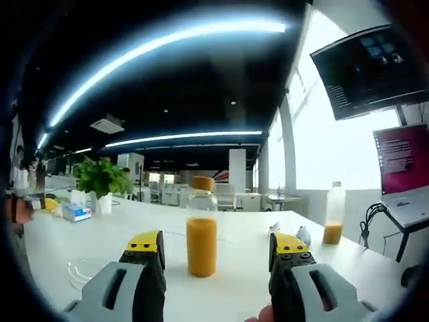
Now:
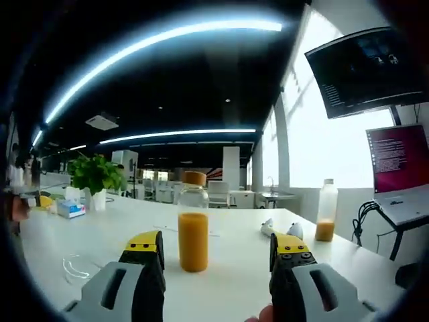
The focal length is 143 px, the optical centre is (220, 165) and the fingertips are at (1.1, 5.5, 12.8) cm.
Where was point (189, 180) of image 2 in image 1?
[198, 186]
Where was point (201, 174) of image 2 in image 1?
[209, 179]
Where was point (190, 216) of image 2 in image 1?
[198, 219]
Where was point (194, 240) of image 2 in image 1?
[202, 244]
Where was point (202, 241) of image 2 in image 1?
[210, 246]
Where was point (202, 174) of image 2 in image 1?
[211, 179]
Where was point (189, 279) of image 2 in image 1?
[196, 283]
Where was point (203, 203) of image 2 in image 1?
[210, 206]
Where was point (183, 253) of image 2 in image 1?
[190, 257]
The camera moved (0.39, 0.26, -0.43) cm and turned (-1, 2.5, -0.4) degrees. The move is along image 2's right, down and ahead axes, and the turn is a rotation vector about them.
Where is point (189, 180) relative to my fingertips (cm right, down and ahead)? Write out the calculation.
In image 1: (198, 186)
Lens distortion: small
Corrected for the turn = (198, 186) rotated by (1, -2.5, 0.4) degrees = (191, 183)
Parallax in y = 183 − 180 = 3 px, too small to triangulate
Depth ≈ 27.4 cm
Right of the camera ≈ -6.2 cm
Down from the camera ≈ 3.0 cm
Offset = (right, down, depth) − fingertips = (-6.2, 3.0, 27.4) − (1.1, 5.5, 12.8) = (-7.3, -2.5, 14.6) cm
Between the fingers? no
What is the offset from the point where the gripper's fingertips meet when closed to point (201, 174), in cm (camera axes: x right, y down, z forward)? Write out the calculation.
In image 1: (209, 179)
Lens distortion: small
Corrected for the turn = (209, 179) rotated by (1, -2.5, 0.4) degrees = (203, 176)
Parallax in x = 203 − 201 = 2 px, too small to triangulate
Depth ≈ 28.0 cm
Right of the camera ≈ -3.9 cm
Down from the camera ≈ 1.8 cm
Offset = (right, down, depth) − fingertips = (-3.9, 1.8, 28.0) − (1.1, 5.5, 12.8) = (-5.0, -3.7, 15.2) cm
Between the fingers? no
